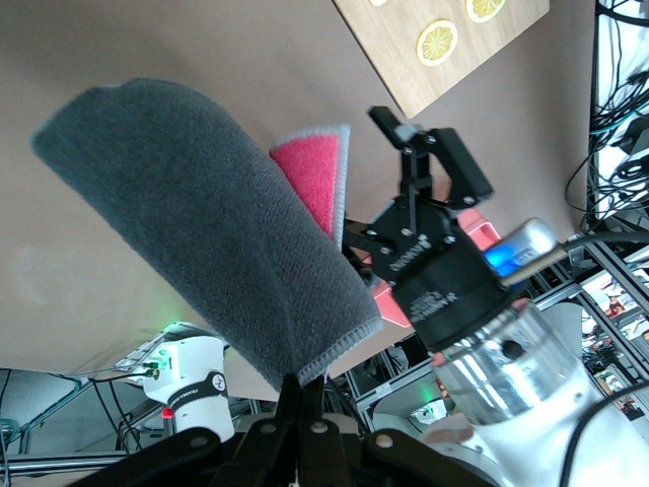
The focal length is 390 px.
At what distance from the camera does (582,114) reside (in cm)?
79.2

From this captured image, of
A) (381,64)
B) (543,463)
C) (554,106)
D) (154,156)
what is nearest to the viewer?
(154,156)

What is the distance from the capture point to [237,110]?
1.718ft

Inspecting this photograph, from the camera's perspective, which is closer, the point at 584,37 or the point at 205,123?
the point at 205,123

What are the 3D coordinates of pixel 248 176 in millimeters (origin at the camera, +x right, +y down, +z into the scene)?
(-39, -35, 193)

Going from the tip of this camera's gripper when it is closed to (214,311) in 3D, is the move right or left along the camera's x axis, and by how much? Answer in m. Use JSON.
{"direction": "left", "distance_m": 0.041}

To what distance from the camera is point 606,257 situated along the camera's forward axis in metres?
1.413

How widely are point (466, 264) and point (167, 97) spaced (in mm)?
241

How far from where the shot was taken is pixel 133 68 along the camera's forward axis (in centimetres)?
44.1

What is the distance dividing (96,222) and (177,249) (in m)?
0.485

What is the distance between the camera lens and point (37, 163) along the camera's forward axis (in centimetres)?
48.5

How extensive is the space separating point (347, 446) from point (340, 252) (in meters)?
0.091

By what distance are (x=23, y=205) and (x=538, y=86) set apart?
0.829 metres

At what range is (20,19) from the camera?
37.6 centimetres

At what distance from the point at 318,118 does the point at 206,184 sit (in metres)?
0.421

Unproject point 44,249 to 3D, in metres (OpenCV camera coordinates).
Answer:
(-0.427, 0.002, 0.586)

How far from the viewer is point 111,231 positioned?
0.606 metres

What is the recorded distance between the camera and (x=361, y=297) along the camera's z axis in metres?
0.172

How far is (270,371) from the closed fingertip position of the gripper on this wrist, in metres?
0.017

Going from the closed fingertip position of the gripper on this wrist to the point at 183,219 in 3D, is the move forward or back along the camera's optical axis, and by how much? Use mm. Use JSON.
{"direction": "forward", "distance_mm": 23}

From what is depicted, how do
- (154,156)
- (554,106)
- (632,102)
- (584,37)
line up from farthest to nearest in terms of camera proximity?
(632,102)
(554,106)
(584,37)
(154,156)

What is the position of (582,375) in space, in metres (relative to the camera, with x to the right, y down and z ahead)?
(0.194, 0.097, 0.296)

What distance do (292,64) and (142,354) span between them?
0.721 metres

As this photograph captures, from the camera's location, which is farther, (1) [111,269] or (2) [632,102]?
(2) [632,102]

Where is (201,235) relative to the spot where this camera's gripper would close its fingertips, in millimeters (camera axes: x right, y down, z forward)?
(-49, -68, 21)

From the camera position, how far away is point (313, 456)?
3.85 inches

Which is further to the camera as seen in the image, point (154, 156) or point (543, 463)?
point (543, 463)
